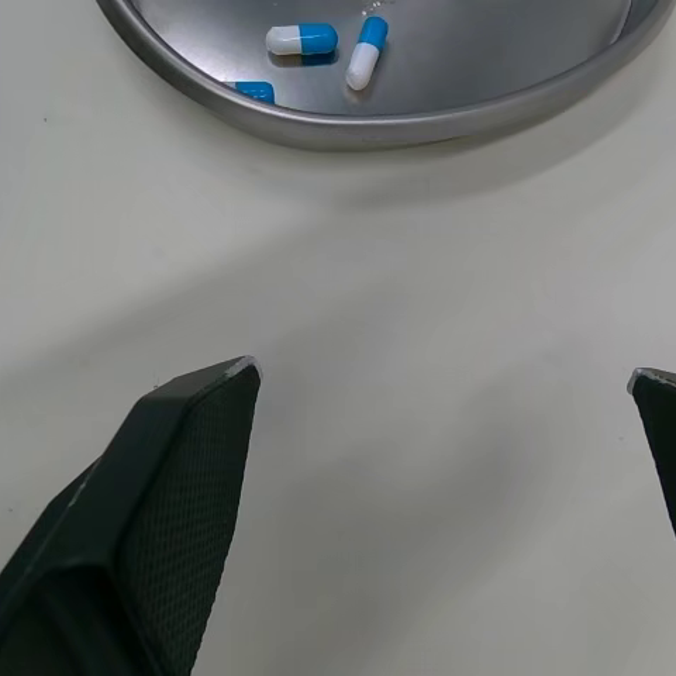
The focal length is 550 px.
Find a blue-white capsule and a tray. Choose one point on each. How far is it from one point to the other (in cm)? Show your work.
Blue-white capsule: pixel (304, 38), depth ≈ 15.5 cm
Tray: pixel (468, 66), depth ≈ 16.8 cm
Gap in the image plane ≈ 4.8 cm
Depth gap = 16.8 − 15.5 = 1.3 cm
Distance = √(gap in the image plane² + depth gap²) = √(4.8² + 1.3²) = 5.0 cm
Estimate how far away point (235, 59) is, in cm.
15.6
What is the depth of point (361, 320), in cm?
14.9
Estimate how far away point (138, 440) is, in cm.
6.6
